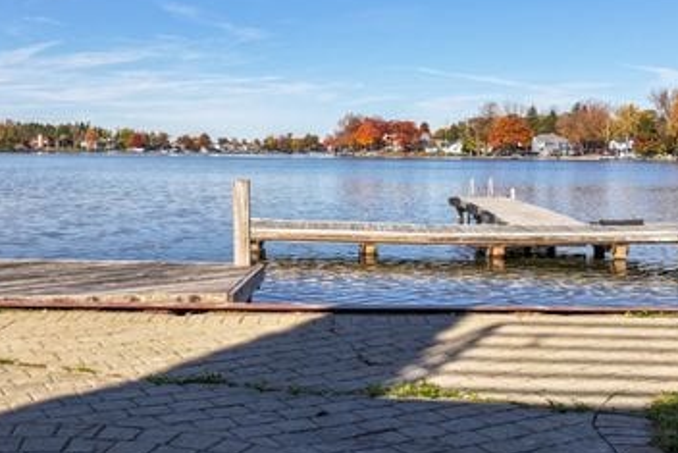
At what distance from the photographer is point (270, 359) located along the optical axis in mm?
7543

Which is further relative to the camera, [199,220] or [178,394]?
[199,220]

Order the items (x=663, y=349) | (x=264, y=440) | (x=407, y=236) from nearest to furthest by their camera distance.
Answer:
1. (x=264, y=440)
2. (x=663, y=349)
3. (x=407, y=236)

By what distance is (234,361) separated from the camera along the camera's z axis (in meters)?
7.44

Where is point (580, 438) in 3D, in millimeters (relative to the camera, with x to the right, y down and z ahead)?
(1489, 1310, 5506)

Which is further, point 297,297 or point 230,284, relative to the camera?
point 297,297

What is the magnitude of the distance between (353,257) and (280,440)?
750 inches

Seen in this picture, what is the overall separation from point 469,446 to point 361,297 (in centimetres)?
1205

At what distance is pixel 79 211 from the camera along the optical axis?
1391 inches

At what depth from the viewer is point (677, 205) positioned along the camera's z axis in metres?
44.6

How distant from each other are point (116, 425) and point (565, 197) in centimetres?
4840

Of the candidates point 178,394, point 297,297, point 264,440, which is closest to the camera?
point 264,440

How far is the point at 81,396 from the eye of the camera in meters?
6.12

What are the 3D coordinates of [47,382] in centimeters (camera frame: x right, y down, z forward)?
(-228, 122, 647)

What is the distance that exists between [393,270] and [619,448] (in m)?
16.5

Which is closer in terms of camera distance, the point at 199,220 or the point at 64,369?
the point at 64,369

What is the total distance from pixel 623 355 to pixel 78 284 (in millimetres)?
7205

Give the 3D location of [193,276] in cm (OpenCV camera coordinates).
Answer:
(-213, 73, 1222)

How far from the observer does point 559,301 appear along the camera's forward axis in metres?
17.5

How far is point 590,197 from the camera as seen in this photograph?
2019 inches

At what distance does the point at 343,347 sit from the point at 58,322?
3.24 meters

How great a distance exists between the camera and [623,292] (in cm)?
1934

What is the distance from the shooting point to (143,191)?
162 ft
